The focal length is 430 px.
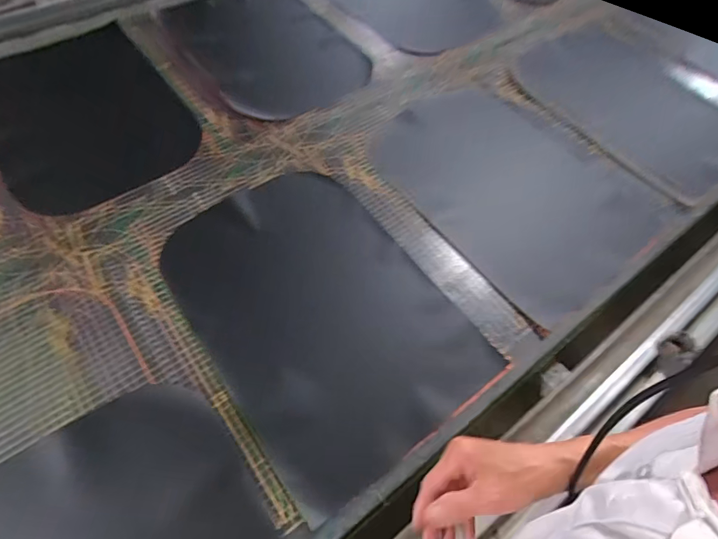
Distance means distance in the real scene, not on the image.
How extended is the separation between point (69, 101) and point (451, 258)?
818mm

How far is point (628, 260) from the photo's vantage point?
26.23 inches

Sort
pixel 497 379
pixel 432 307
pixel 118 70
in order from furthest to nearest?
pixel 118 70 > pixel 432 307 > pixel 497 379

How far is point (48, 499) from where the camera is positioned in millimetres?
466

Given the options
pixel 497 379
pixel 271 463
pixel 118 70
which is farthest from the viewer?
pixel 118 70

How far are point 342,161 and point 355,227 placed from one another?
138 millimetres

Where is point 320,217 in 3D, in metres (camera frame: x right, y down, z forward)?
(-0.062, -0.084, 0.691)

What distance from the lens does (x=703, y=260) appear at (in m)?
0.66

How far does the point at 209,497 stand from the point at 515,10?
1056mm

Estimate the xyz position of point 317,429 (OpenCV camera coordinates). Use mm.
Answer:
(-52, 201, 536)

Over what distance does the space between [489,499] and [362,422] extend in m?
0.21

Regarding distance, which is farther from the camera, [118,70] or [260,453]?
[118,70]

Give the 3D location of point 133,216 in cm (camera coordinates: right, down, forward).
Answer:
(-35.9, -8.4, 68.0)

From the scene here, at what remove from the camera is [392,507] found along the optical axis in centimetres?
49.5

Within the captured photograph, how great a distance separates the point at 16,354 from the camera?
1.833ft

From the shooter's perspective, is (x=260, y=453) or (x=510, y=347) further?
(x=510, y=347)

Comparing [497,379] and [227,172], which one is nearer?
[497,379]

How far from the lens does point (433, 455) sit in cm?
51.8

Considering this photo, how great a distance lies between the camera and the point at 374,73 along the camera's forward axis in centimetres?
83.1

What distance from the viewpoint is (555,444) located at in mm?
391

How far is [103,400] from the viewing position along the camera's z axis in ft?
1.75

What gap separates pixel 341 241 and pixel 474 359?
27.2 cm

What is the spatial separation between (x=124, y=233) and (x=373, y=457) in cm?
49.9
